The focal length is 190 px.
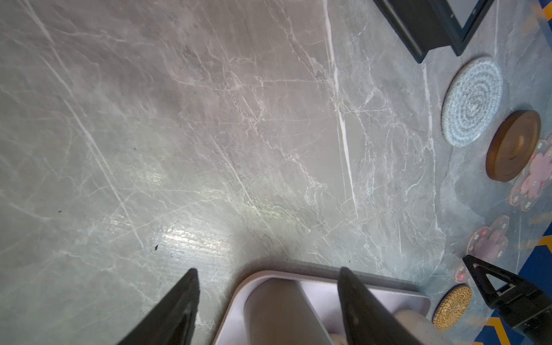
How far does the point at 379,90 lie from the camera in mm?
208

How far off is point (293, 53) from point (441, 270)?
440mm

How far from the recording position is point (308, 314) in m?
0.195

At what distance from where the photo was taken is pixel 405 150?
0.244 meters

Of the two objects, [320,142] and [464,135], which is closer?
[320,142]

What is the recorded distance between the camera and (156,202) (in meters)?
0.165

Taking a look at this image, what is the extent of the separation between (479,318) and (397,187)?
530 mm

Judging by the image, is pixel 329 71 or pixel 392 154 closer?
pixel 329 71

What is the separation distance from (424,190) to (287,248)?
21.6 cm

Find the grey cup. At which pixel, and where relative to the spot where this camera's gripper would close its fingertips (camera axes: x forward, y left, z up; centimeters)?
[277, 313], offset (9.8, -0.7, -8.4)

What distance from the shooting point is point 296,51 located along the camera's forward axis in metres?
0.169

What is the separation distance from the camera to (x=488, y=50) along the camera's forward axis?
0.807 feet

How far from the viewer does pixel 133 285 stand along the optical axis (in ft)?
0.584

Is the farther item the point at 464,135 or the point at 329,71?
the point at 464,135

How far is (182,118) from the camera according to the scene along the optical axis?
0.154 m

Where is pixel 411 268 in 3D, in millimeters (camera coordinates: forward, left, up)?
(321, -236, -153)

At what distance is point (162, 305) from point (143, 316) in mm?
170

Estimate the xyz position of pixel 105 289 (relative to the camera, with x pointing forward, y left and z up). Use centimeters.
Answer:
(17.1, 14.6, -9.9)
